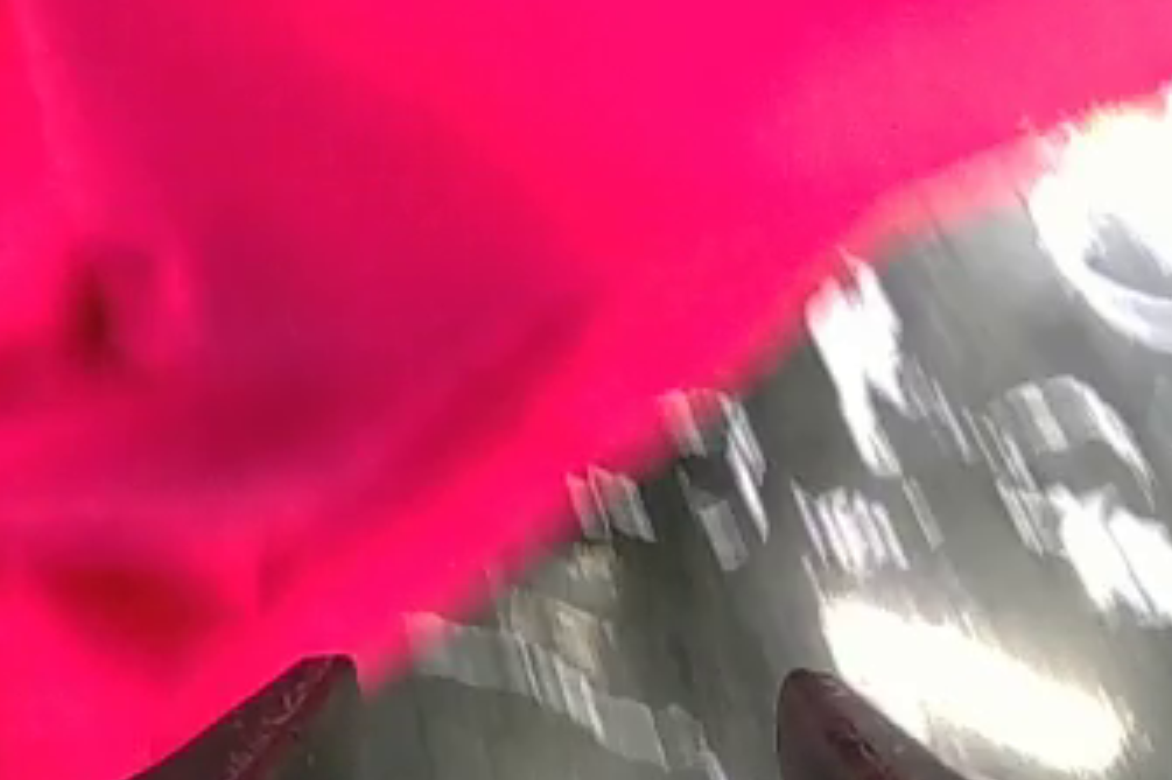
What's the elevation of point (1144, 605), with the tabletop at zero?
It's 0.0in up.

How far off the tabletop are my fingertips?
I'd estimate 1.8in.

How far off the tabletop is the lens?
It's 7.0in up.

